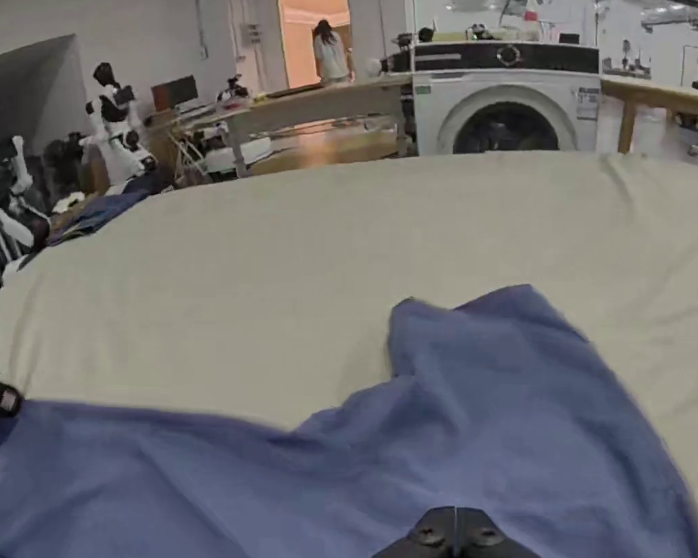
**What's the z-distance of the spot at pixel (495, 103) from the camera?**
The photo places the spot at pixel (495, 103) at a depth of 42.8 inches.

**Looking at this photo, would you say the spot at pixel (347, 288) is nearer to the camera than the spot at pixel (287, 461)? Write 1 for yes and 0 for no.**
0

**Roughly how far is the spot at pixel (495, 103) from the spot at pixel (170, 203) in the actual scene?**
From the spot at pixel (495, 103) to the spot at pixel (170, 203) it is 38.0 inches.

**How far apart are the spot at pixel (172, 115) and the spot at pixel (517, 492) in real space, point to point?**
The distance of the spot at pixel (172, 115) from the spot at pixel (517, 492) is about 219.8 inches.

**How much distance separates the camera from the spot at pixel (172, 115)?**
The z-distance from the camera to the spot at pixel (172, 115) is 182.2 inches.

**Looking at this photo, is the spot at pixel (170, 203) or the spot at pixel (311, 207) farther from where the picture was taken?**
Depth comparison of the spot at pixel (170, 203) and the spot at pixel (311, 207): the farther is the spot at pixel (170, 203).

